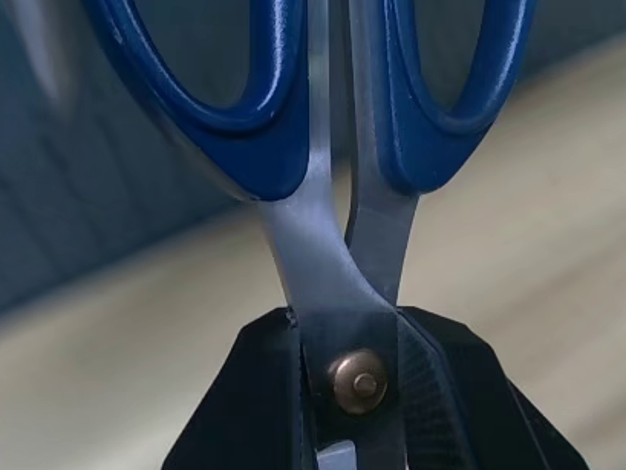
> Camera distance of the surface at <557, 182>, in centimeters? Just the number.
32.9
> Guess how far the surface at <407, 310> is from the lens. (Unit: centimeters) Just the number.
9.4
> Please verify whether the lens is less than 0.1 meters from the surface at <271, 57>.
Yep.
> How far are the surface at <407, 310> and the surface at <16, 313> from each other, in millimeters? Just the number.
263
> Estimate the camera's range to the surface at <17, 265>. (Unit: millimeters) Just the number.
304
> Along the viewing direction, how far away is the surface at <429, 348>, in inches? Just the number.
3.2
